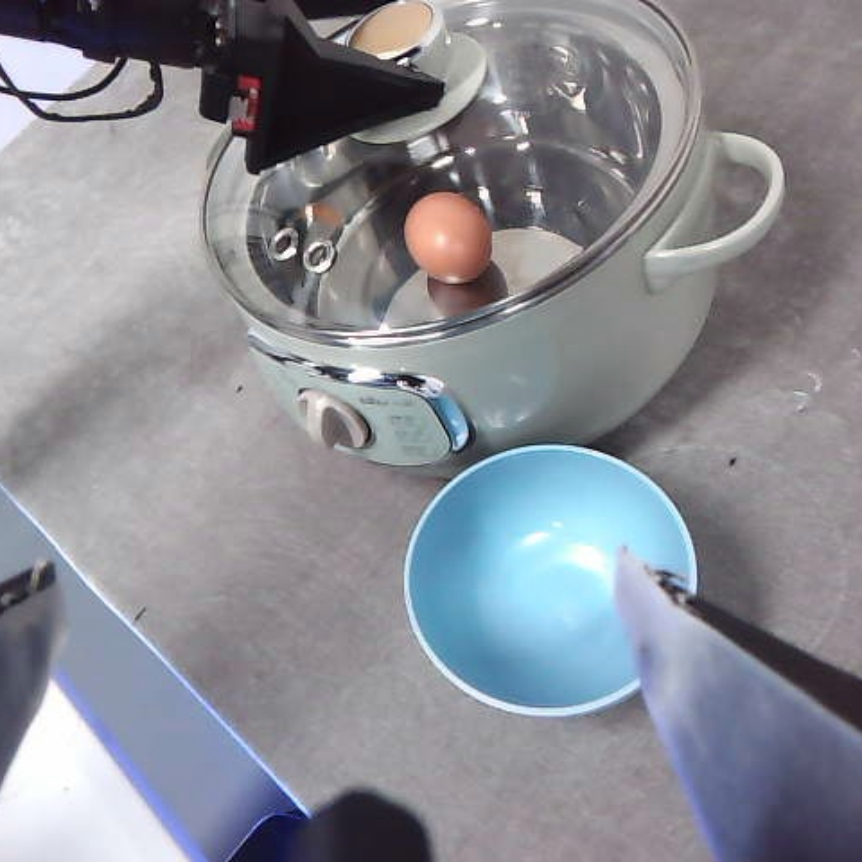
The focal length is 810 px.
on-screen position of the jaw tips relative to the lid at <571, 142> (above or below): below
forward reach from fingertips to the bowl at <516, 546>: 9.0 inches
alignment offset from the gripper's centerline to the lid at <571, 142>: right 4.8 inches and up 2.3 inches
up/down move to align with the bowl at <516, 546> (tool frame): down 4.8 inches
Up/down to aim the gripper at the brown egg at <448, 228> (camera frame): up
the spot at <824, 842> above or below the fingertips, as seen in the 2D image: below
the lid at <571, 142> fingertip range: 14.8 inches
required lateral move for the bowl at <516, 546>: right
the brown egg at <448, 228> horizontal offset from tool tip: right 2.1 inches
